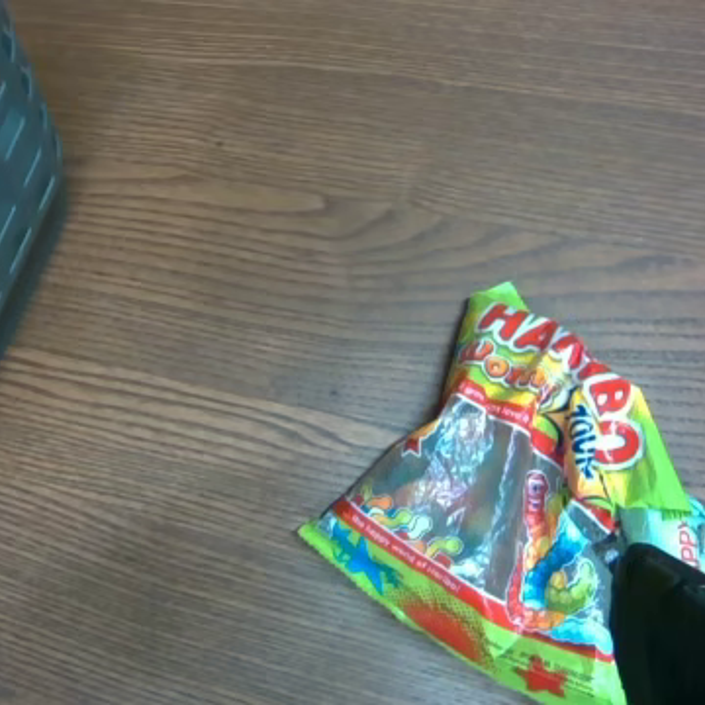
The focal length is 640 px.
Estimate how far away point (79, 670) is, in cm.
29.8
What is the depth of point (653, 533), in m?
0.251
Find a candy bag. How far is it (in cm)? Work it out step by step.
Pixel: (469, 531)
Edge pixels: (440, 644), (630, 387)
Apparent size = √((630 - 440)² + (644 - 387)²) = 320 px
True size ≈ 13.5 cm
Distance = focal length · true size / apparent size = 640 · 13.5 / 320 = 27.0 cm
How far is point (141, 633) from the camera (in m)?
0.300
